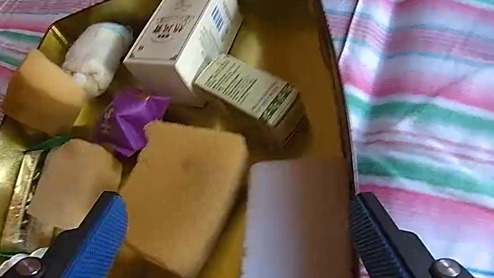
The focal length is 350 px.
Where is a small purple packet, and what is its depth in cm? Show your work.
Location: (132, 108)
Endpoints: (110, 150), (146, 92)
Span in the image = √((146 − 110)² + (150 − 92)²) = 68 px
Actual span ≈ 5.1 cm
Distance from the camera = focal length × actual span / span in the image = 350 × 5.1 / 68 = 26.2 cm
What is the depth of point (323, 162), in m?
0.19
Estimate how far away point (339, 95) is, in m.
0.18
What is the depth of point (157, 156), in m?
0.18
